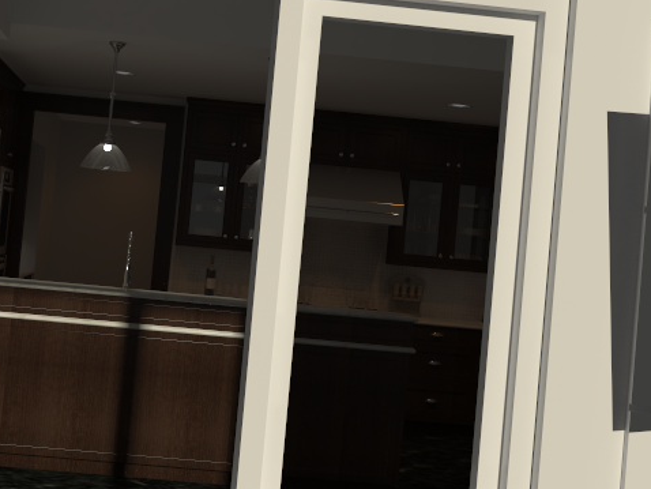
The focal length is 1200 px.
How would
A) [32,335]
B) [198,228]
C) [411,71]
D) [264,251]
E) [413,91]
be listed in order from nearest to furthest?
[264,251], [32,335], [411,71], [413,91], [198,228]

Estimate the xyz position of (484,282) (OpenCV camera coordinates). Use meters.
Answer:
(1.37, 0.33, 10.70)

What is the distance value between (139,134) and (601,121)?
1084 centimetres

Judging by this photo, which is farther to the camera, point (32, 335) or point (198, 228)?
point (198, 228)

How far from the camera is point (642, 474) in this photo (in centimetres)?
336

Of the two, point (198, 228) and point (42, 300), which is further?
point (198, 228)

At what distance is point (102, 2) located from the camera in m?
6.88

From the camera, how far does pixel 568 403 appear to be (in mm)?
3347

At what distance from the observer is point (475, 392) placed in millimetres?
10089

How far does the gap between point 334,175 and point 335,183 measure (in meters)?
0.10

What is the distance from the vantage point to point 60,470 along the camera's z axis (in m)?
7.05

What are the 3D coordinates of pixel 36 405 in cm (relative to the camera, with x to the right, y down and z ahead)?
(-169, 94, 696)

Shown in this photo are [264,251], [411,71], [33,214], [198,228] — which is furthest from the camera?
[33,214]

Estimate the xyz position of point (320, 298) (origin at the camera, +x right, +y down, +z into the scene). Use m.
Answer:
(-0.05, 0.47, 10.51)

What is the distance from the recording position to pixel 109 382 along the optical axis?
701 centimetres

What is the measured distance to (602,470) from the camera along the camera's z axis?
3.37m

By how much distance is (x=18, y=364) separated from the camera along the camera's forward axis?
6933 mm

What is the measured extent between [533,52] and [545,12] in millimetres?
119

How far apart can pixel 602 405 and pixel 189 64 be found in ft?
17.0

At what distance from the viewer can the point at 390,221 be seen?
997cm

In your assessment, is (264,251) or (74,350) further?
(74,350)

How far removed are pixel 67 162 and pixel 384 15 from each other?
35.3ft

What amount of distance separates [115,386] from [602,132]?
170 inches
